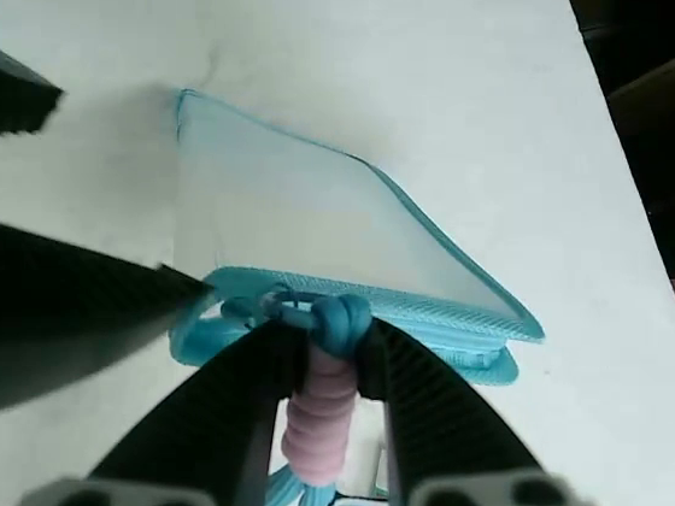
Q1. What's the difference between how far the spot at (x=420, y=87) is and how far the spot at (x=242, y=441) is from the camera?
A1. 28.0 cm.

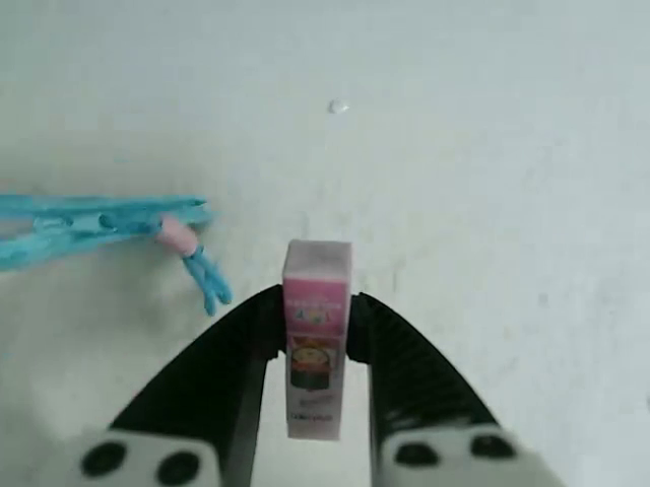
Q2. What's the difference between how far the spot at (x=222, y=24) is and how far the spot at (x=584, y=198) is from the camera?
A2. 7.2 cm.

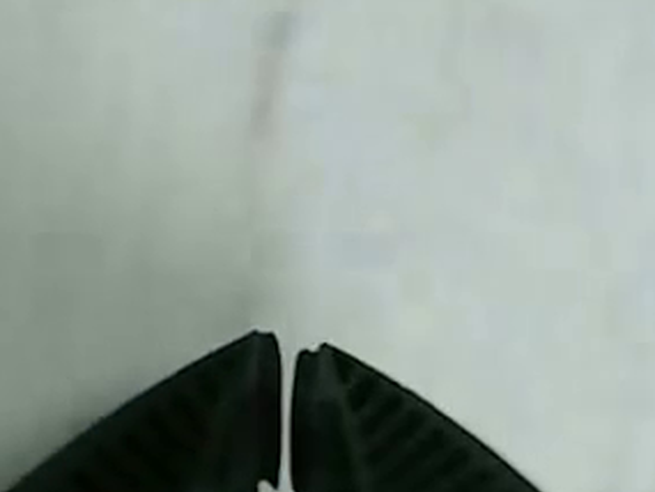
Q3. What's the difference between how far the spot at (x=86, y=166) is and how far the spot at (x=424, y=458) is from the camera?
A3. 4.8 cm.

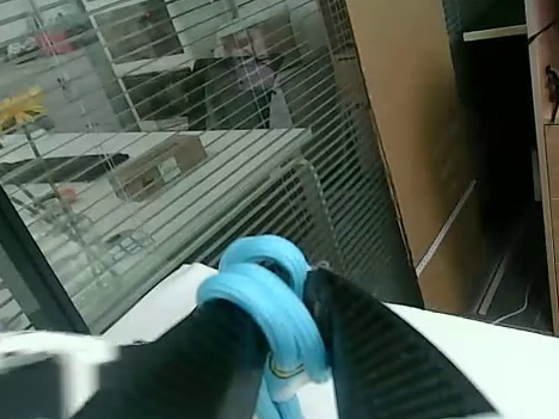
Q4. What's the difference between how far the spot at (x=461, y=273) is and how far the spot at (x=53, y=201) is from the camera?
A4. 87.1 cm.

